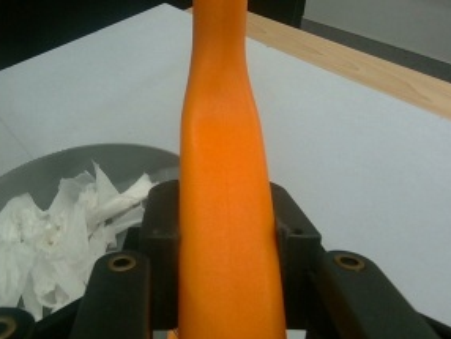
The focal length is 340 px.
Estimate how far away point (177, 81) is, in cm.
37.3
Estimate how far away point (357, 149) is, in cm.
29.1
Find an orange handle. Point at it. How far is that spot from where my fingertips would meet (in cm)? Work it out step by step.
Where the fingertips would meet: pixel (211, 208), depth ≈ 11.2 cm
Orange handle: pixel (232, 335), depth ≈ 6.8 cm
Forward = object depth − fingertip depth = 6.8 − 11.2 = -4.4 cm
Right of the fingertips ≈ 0.1 cm
Down from the fingertips ≈ 2.3 cm
Straight-line distance = √(forward² + right² + down²) = √((-4.4)² + 0.1² + 2.3²) = 5.0 cm
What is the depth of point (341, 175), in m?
0.272
